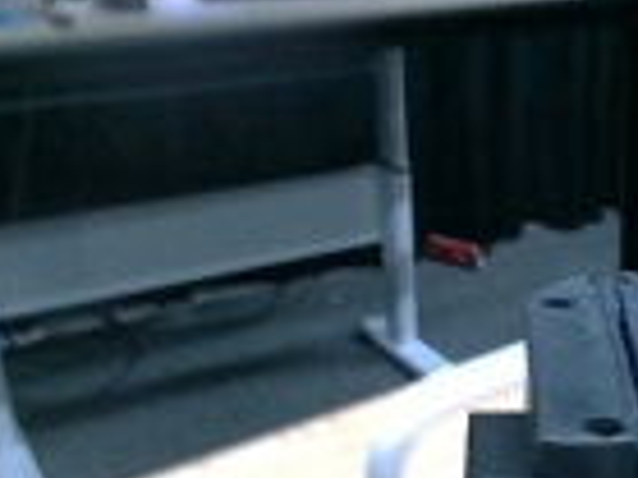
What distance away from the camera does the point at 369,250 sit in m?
2.330

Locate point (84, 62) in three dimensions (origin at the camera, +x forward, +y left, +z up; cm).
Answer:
(108.0, 22.7, 17.6)

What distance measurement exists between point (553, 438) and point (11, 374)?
2.015 metres

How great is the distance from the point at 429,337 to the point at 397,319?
0.172m

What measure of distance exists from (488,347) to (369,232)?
35.0cm

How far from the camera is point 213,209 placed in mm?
1767

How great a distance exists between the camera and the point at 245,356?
2.015 metres

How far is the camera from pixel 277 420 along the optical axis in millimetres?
1777

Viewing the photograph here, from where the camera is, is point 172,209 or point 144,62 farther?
point 172,209

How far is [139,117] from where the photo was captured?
204.9 centimetres

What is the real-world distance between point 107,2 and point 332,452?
2.990ft

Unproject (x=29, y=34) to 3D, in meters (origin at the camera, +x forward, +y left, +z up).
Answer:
(1.149, 0.296, 0.214)

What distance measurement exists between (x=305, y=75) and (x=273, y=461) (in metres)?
1.683

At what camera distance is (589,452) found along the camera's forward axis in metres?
0.078

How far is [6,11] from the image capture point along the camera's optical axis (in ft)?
4.018

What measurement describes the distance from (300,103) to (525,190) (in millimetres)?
671

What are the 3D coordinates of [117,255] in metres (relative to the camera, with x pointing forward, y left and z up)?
(1.720, 0.317, -0.029)

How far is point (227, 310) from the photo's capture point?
2.210 m

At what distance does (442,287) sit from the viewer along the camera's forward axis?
2290 mm
